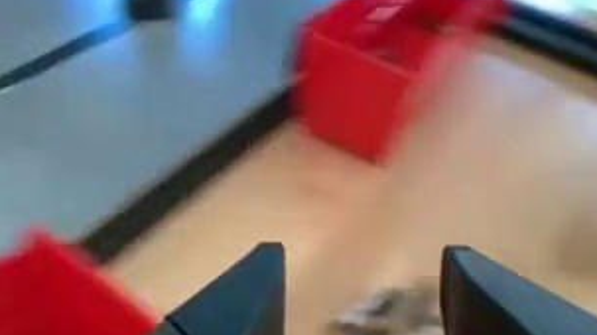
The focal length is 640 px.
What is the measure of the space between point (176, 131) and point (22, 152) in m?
0.42

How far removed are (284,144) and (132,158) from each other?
1270mm

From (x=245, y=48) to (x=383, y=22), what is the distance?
5.393 ft

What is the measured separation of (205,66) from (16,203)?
80.2 centimetres

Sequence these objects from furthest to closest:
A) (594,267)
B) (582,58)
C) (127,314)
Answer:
(582,58) → (594,267) → (127,314)

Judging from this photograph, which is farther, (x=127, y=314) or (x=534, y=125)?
(x=534, y=125)

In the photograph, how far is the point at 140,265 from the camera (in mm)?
428

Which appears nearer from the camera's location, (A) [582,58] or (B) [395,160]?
(B) [395,160]

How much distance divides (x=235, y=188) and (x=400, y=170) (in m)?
0.14

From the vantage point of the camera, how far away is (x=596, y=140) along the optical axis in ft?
1.98

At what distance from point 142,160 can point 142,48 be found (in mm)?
588

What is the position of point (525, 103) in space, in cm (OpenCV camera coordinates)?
(22.4, -6.3, 63.4)

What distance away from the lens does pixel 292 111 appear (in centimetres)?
57.1

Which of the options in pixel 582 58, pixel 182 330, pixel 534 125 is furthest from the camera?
pixel 582 58

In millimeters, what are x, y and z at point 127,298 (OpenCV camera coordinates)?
(-77, 59, 286)

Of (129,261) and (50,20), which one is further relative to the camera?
(50,20)

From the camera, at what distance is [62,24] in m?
2.23

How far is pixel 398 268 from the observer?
0.46m

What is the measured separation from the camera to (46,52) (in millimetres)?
2082

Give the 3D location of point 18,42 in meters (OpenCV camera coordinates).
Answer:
(-0.936, -0.418, 2.108)

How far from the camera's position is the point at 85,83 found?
6.473ft

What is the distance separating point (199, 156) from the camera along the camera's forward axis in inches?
19.19

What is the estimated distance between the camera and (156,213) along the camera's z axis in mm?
451
